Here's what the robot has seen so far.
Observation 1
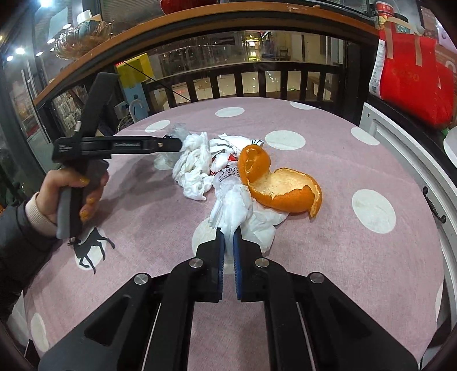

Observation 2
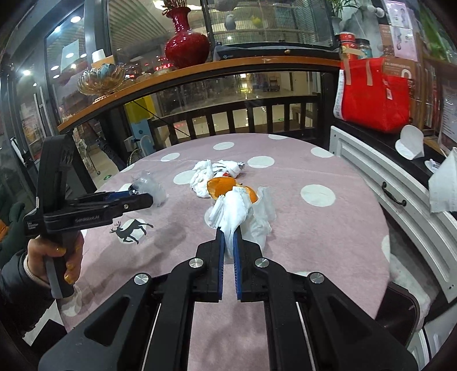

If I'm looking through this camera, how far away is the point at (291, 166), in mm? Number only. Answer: 411
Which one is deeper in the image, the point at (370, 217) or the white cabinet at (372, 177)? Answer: white cabinet at (372, 177)
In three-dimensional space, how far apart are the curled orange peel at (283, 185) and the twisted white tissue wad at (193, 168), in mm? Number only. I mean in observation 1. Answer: 117
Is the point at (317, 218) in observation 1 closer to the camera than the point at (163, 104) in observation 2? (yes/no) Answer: Yes.
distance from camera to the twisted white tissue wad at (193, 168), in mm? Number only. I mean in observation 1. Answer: 227
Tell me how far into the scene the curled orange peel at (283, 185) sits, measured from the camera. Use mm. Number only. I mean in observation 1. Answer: 166
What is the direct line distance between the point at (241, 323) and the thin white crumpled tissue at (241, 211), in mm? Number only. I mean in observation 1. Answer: 94
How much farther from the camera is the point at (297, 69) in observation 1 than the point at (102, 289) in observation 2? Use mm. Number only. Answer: 648
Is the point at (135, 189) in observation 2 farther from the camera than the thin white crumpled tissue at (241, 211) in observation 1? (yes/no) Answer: Yes.
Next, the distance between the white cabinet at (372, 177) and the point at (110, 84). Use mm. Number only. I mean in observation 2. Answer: 1077
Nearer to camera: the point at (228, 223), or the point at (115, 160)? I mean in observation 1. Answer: point at (228, 223)
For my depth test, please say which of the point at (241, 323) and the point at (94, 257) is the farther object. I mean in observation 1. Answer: point at (94, 257)
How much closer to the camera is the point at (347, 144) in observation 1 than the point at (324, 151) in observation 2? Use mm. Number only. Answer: 192
